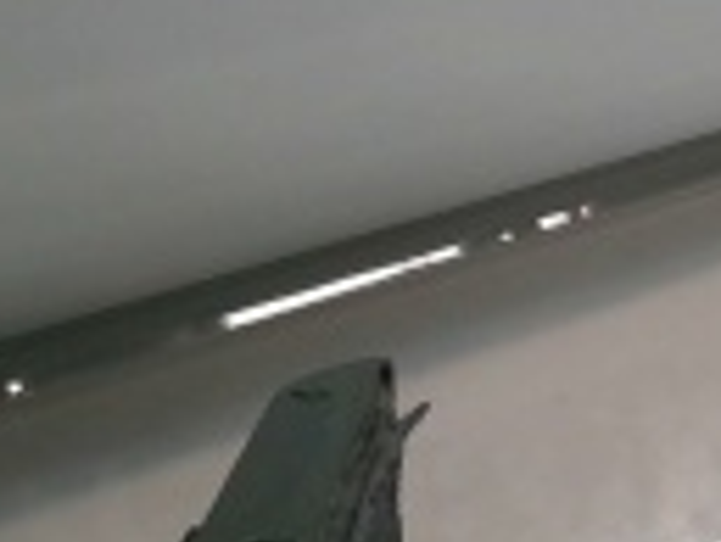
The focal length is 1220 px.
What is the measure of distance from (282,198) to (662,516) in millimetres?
68

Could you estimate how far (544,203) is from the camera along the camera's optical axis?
0.648 ft

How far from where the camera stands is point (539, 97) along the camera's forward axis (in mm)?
179

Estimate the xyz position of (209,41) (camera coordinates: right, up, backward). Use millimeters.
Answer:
(-16, 25, -141)

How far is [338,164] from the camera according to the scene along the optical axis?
169mm

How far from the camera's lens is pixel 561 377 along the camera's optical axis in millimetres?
178

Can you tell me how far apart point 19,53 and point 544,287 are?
0.090 meters

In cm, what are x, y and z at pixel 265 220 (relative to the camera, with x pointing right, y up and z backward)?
(-1.2, 0.7, -17.1)

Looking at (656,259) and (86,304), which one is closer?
(86,304)

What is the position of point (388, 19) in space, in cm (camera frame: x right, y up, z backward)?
(0.4, 3.0, -15.2)

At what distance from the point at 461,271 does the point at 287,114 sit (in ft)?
0.151

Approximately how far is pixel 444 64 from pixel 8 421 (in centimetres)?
7.4

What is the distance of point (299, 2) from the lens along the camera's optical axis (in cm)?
14.3

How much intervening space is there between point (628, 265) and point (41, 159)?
9.5cm

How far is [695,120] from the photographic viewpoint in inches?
8.11

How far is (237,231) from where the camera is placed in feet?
0.560

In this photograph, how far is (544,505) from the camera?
0.163 m

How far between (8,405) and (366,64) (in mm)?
64

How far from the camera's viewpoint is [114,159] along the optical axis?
14.9 cm
